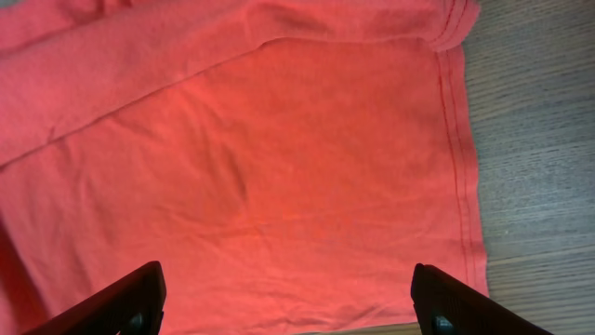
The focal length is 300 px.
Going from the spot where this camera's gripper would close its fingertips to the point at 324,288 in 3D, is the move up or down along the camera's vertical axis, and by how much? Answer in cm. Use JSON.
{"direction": "down", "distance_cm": 7.4}

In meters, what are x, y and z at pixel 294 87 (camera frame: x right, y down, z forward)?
(0.000, -0.053, 0.204)

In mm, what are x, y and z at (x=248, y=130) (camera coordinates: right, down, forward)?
(-33, -26, 219)

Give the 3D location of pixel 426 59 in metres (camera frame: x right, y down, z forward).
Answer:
(0.082, -0.067, 0.188)

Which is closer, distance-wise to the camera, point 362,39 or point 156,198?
point 362,39

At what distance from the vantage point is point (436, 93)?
0.195 m

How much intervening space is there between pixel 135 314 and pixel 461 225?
8.95 inches

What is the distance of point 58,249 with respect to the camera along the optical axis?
0.287m

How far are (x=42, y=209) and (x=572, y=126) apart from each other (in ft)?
1.379

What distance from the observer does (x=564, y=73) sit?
183 mm

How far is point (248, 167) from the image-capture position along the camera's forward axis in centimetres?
23.0

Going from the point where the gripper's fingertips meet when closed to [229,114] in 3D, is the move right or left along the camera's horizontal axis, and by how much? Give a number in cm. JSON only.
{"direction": "left", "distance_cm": 4.7}

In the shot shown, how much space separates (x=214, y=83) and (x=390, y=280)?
0.698ft

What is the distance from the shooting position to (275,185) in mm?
234

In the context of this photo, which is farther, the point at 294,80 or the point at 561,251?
the point at 561,251

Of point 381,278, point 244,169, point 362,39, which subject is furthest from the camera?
point 381,278

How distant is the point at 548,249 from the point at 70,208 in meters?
0.398

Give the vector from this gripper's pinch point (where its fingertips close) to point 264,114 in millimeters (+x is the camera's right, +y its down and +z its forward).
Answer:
(-21, -71, 118)

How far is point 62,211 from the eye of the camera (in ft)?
0.880

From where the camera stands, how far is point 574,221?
21.9 cm

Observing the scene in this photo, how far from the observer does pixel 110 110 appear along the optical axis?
0.225 m

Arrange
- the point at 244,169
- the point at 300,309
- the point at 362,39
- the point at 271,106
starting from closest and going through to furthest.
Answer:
the point at 362,39 < the point at 271,106 < the point at 244,169 < the point at 300,309

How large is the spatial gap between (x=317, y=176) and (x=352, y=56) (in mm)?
87

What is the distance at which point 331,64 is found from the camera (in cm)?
19.5

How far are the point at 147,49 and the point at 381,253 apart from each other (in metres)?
0.233

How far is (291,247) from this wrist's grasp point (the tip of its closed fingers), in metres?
0.164
